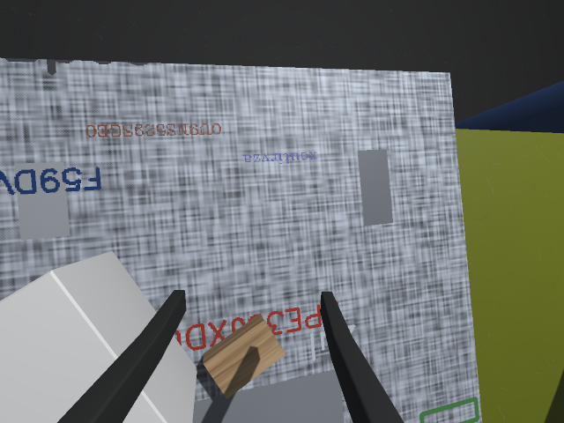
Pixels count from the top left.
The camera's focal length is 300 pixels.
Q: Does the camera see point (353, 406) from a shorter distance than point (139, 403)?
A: Yes
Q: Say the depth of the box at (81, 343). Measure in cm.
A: 11.1
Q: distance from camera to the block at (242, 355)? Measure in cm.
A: 18.2
